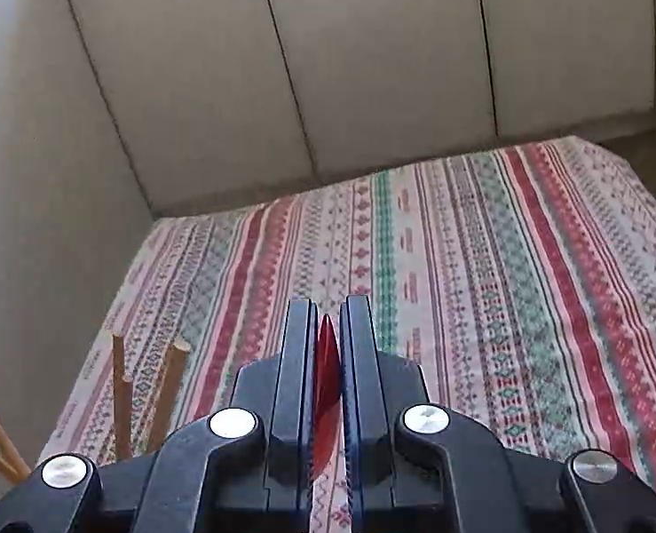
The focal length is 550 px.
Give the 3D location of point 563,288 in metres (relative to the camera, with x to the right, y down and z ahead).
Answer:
(0.204, 0.024, 0.446)

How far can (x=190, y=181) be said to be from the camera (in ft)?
3.90

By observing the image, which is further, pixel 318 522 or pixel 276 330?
pixel 276 330

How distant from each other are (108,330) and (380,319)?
0.28m

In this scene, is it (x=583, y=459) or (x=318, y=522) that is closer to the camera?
(x=583, y=459)

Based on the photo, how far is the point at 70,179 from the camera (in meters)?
0.91

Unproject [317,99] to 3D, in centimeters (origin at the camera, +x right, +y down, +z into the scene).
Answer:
(-2.2, -33.5, 106.1)

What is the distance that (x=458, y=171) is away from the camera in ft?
2.05

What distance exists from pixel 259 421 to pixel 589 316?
0.40 meters

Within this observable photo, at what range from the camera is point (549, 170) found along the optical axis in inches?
22.74

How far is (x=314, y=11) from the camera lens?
94.8cm

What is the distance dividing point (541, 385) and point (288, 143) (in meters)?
0.86

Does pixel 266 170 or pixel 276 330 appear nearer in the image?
pixel 276 330

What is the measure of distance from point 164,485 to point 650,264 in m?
0.48

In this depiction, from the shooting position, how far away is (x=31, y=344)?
739 millimetres

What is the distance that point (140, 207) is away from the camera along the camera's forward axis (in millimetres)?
1186

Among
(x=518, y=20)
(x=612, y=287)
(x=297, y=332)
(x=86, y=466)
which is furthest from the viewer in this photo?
(x=518, y=20)

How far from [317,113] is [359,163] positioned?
5.75 inches

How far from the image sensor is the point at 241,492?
0.07 meters

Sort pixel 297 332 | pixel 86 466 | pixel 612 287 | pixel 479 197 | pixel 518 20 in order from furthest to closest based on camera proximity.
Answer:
pixel 518 20, pixel 479 197, pixel 612 287, pixel 297 332, pixel 86 466

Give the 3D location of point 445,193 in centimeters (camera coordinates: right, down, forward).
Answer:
(13.1, -8.0, 59.7)

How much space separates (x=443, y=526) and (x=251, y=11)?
3.377 ft

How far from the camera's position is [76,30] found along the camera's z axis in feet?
3.13
